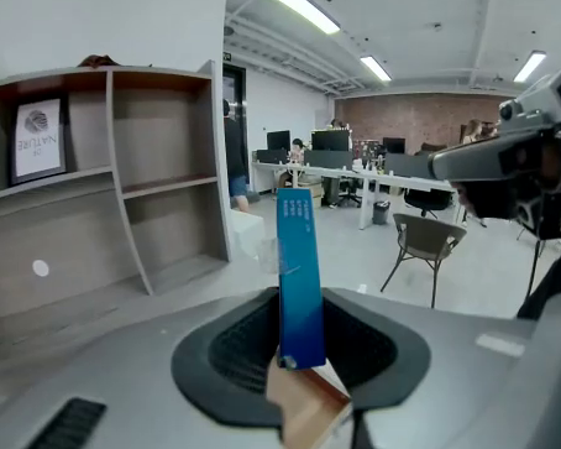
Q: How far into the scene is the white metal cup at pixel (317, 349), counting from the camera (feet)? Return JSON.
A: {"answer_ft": null}
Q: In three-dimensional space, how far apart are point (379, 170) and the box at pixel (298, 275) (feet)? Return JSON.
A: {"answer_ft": 8.5}
